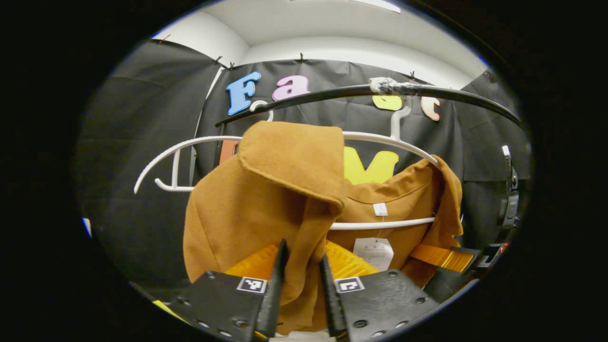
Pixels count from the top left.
What's the straight distance from pixel column 313, row 205 over to the brown shirt @ column 266, row 199? Reply in plain English.

The straight-line distance between pixel column 313, row 205 and the brown shirt @ column 266, row 199 is 37 mm.

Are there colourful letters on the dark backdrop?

Yes, there are.

Tell me the distance between the camera and pixel column 217, row 226. Reply in plain English.

Relative to the camera, pixel column 217, row 226 sits at a depth of 95 mm.

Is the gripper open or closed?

The gripper is open, with a gap between its two fingers.

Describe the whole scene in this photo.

A brown garment hangs partly off a white hanger, with a pair of black gripper fingers in front of it. Behind it are black drapes decorated with colourful letters and a dark curved rail, with white wall and ceiling above. The view is a round fisheye image surrounded by black.

